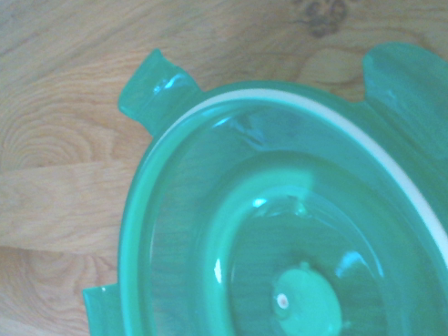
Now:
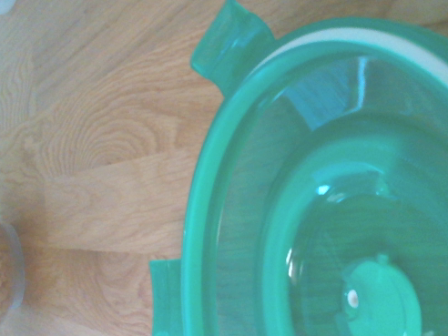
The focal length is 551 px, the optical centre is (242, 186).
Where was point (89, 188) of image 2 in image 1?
[19, 189]
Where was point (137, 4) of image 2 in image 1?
[70, 18]
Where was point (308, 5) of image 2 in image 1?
[237, 49]
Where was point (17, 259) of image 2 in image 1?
out of view
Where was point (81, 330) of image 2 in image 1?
[12, 324]
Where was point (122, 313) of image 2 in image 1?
[56, 308]
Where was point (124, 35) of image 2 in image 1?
[55, 46]
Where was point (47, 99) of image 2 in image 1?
out of view
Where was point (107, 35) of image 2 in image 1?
[37, 43]
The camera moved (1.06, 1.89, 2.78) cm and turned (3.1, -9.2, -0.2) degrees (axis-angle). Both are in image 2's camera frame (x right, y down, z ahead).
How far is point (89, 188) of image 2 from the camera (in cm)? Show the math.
Same point in image 1: (19, 189)
Lens distortion: small
Corrected for the turn = (19, 189) rotated by (-3.1, 9.2, 0.2) degrees = (116, 217)
Parallax in y = 217 - 188 = 29 px
Pixels from centre = 217 - 186 = 31 px
Depth = (focal length * move down - pixels from centre * move ahead) / parallax = (551 * 1.89 - 31 * 2.78) / 29 = (1041.39 - 86.18) / 29 = 955.21 / 29 = 32.9 cm
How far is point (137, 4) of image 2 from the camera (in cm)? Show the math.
Same point in image 1: (70, 18)
Lens distortion: small
Corrected for the turn = (70, 18) rotated by (-3.1, 9.2, 0.2) degrees = (165, 55)
Parallax in y = 55 - 4 = 51 px
Pixels from centre = 55 - 186 = -131 px
Depth = (focal length * move down - pixels from centre * move ahead) / parallax = (551 * 1.89 - (-131) * 2.78) / 51 = (1041.39 - (-364.18)) / 51 = 1405.57 / 51 = 27.6 cm
